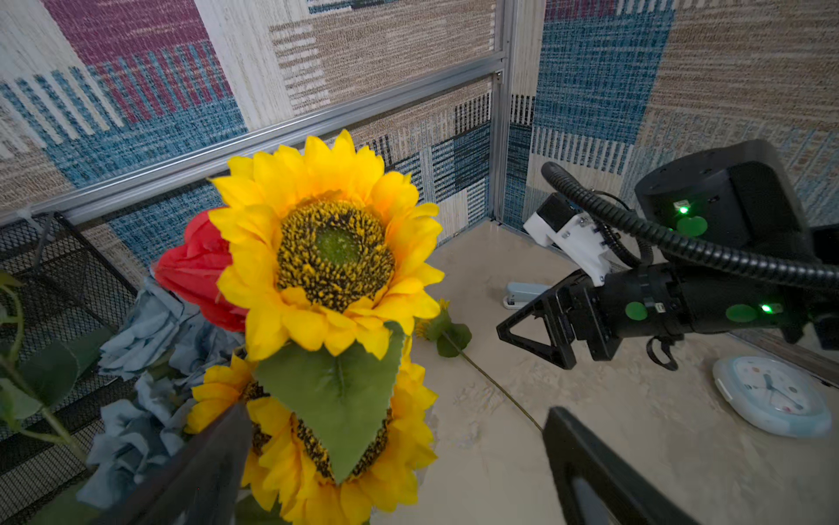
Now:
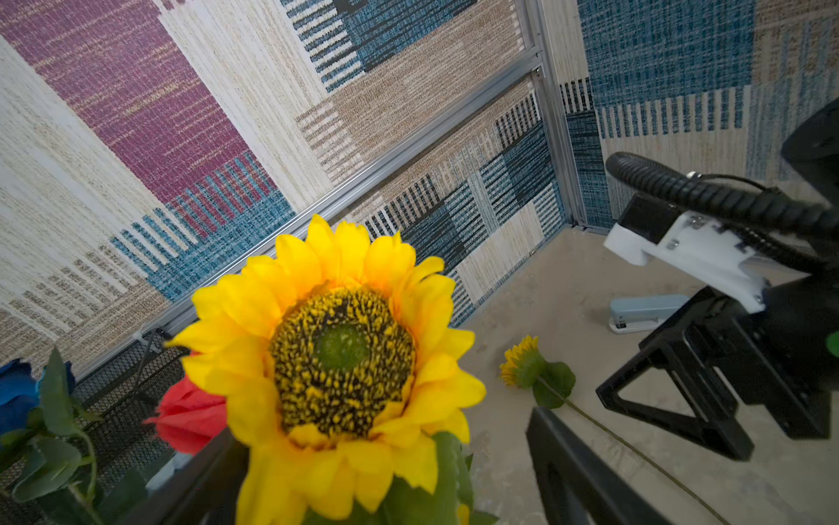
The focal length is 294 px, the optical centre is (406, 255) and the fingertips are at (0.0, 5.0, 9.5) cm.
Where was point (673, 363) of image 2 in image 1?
[546, 309]
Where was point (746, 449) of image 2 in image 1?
[571, 363]
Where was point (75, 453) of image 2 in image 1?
[1, 309]
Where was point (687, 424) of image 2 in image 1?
[544, 349]
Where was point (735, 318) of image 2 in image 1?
[586, 288]
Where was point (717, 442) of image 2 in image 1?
[558, 358]
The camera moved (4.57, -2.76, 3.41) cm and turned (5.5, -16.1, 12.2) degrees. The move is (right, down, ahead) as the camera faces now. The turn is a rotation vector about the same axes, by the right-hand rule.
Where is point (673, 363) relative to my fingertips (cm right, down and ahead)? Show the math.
In image 1: (546, 309)
Lens distortion: small
Without the rotation = (546, 309) rotated by (-5.5, 16.1, -12.2) degrees = (685, 305)
Disparity in y = 305 - 363 = -58 px
Pixels from centre = 305 - 255 = 50 px
Depth = (focal length × move down - pixels from centre × move ahead) / disparity = (294 × (-2.76) - 50 × 3.41) / (-58) = (-811.44 - 170.5) / (-58) = -981.94 / (-58) = 16.9 cm
Right of the camera ≈ 15.5 cm
Down from the camera ≈ 5.8 cm
From the fingertips = (right, down, depth) - fingertips = (15.5, 5.8, 16.9) - (0.0, 5.0, 9.5) = (15.5, 0.8, 7.4) cm
Between the fingers? no
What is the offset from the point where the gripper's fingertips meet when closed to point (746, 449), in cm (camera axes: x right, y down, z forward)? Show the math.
In image 1: (571, 363)
Lens distortion: small
Without the rotation = (571, 363) rotated by (-5.5, 16.1, -12.2) degrees = (747, 370)
Disparity in y = 370 - 449 = -79 px
Pixels from centre = 370 - 255 = 115 px
Depth = (focal length × move down - pixels from centre × move ahead) / disparity = (294 × (-2.76) - 115 × 3.41) / (-79) = (-811.44 - 392.15) / (-79) = -1203.59 / (-79) = 15.2 cm
Right of the camera ≈ 17.7 cm
Down from the camera ≈ 9.4 cm
From the fingertips = (right, down, depth) - fingertips = (17.7, 9.4, 15.2) - (0.0, 5.0, 9.5) = (17.7, 4.4, 5.7) cm
Between the fingers? no
